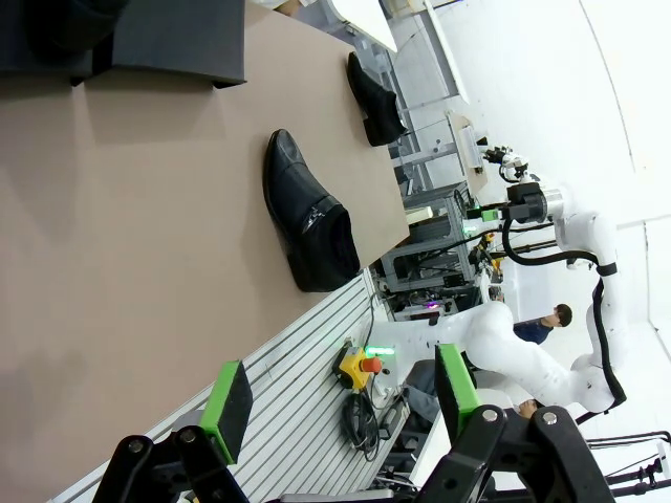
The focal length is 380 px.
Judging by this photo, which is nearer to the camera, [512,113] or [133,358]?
[133,358]

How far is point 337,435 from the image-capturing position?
86.7cm

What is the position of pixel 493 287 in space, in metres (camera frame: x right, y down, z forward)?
(1.134, 0.219, 2.602)

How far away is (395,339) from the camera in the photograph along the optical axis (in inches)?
39.21

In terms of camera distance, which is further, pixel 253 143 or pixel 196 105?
pixel 253 143

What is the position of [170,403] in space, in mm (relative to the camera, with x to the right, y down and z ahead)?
(-185, 163, 375)

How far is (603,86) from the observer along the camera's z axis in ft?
10.233

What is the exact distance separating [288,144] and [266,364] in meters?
0.414

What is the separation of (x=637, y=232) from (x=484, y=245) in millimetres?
2431

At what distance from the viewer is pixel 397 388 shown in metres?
1.108

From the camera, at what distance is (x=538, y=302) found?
2396 mm

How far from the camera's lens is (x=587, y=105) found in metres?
3.275

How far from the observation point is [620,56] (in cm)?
290.3

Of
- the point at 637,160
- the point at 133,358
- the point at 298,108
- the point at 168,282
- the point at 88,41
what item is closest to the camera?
the point at 88,41

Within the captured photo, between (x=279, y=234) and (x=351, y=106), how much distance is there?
498 mm

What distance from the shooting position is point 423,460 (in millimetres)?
1077

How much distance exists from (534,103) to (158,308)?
4299 millimetres
